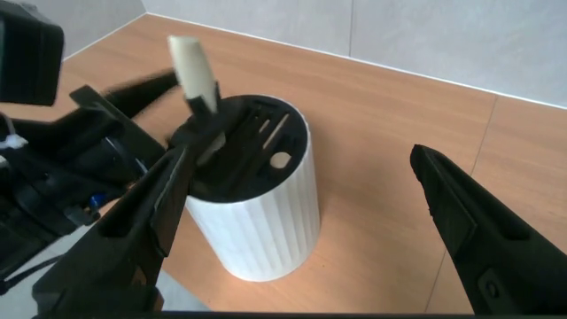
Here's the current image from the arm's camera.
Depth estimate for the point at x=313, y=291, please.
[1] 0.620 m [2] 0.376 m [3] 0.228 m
2
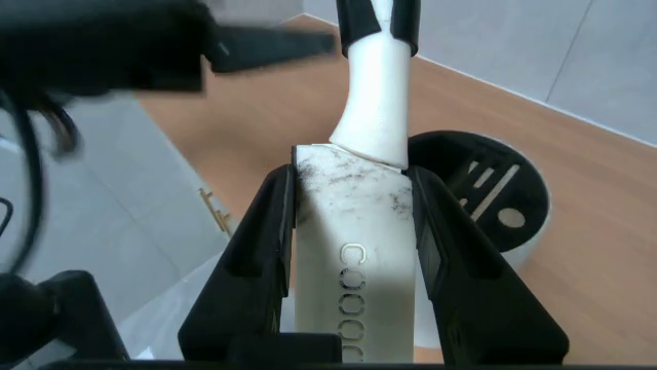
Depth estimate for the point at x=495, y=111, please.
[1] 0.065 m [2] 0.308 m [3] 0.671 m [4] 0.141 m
3
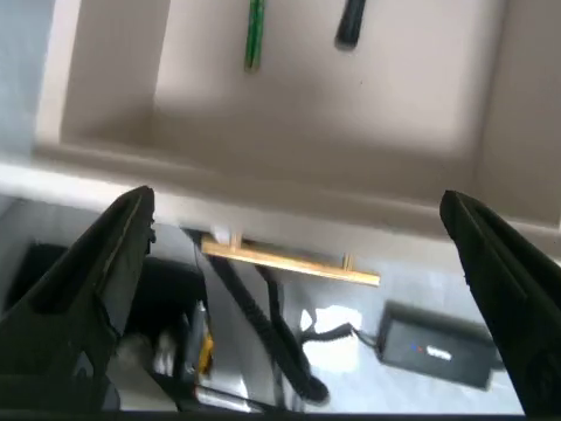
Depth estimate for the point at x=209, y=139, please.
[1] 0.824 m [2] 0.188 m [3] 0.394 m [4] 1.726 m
3
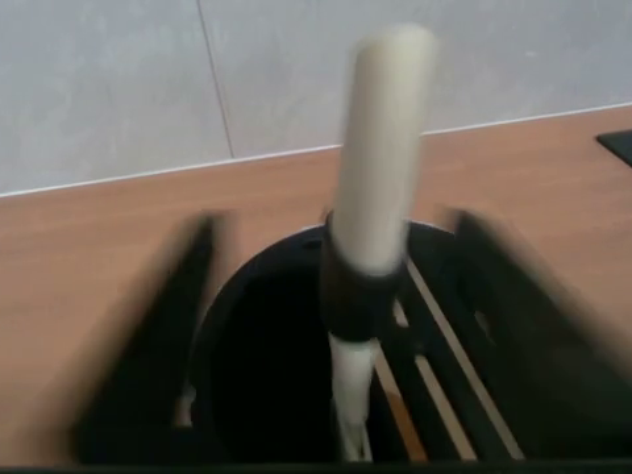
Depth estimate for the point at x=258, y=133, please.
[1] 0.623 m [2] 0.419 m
1
